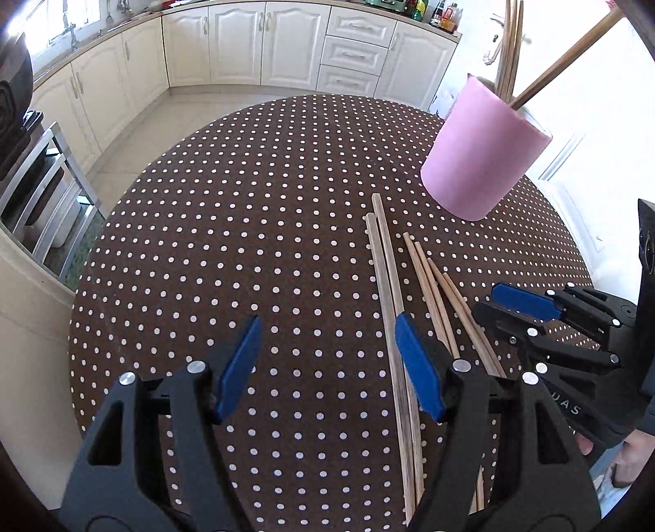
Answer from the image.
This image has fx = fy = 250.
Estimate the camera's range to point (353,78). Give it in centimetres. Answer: About 132.7 cm
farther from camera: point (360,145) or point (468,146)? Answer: Point (360,145)
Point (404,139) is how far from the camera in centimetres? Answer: About 23.5 cm
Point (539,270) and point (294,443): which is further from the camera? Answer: Point (539,270)
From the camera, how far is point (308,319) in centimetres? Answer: About 13.6 cm
